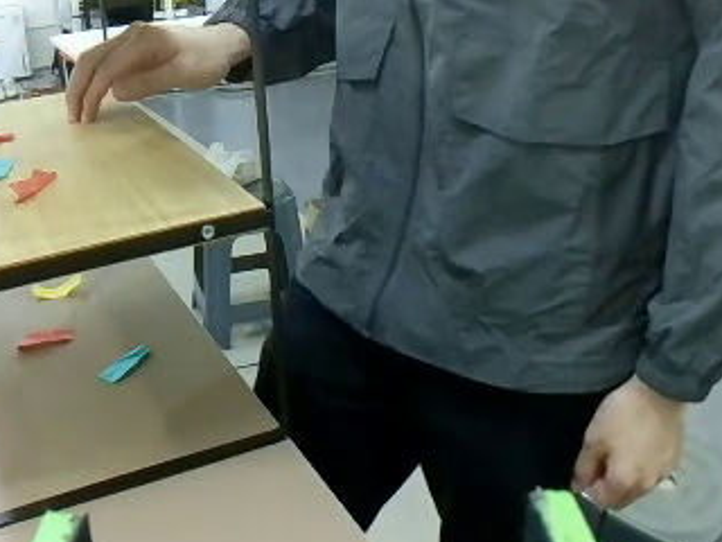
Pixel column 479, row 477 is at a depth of 68.5 centimetres.
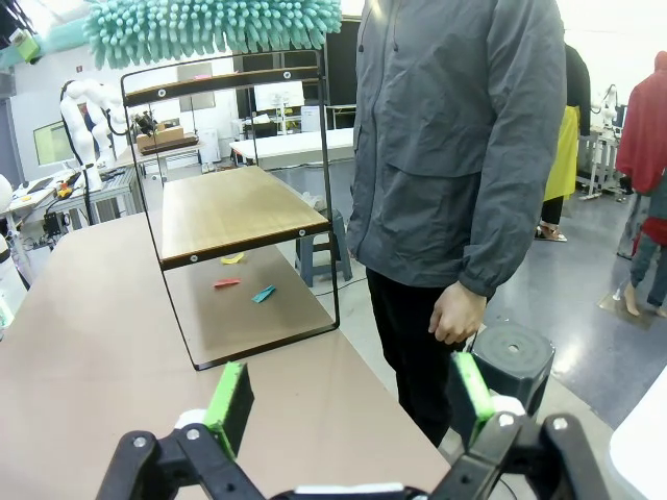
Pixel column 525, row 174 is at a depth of 43.9 centimetres.
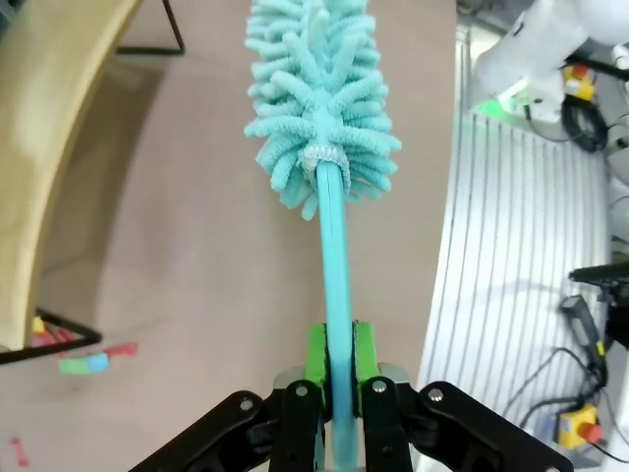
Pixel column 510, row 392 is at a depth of 54.6 centimetres.
